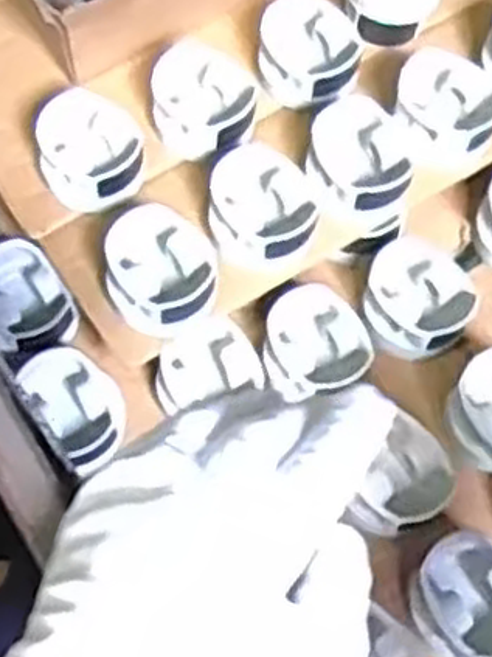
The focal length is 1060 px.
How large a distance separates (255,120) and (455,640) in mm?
380

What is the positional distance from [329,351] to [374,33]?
0.839 feet

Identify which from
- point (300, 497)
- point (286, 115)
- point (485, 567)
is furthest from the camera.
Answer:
point (286, 115)

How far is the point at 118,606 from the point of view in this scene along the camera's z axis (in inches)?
13.11

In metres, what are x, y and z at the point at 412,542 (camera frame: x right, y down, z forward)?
(0.108, 0.140, 0.729)

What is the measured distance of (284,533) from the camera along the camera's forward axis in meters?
0.358

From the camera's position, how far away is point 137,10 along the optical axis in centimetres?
75.1

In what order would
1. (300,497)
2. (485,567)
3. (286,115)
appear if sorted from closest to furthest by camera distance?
(300,497)
(485,567)
(286,115)

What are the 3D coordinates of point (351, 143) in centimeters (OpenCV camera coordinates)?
(7.6, -13.3, 76.1)

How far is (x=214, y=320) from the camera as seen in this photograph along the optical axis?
74.7 centimetres

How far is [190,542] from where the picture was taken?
1.131ft

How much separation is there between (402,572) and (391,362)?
151 mm

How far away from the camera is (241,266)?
74.4 cm

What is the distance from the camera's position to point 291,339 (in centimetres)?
76.2

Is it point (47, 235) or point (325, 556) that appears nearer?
point (325, 556)

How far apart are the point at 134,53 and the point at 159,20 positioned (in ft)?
0.122

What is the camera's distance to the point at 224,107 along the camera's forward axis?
0.761 m

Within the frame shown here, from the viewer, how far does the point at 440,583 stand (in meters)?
0.698

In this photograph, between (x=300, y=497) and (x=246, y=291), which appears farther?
(x=246, y=291)

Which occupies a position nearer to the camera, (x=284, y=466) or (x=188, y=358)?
(x=284, y=466)

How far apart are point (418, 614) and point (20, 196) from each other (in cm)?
39.7

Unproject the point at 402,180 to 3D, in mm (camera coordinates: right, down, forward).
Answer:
(108, -102, 736)

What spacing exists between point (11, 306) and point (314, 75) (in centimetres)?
28.1
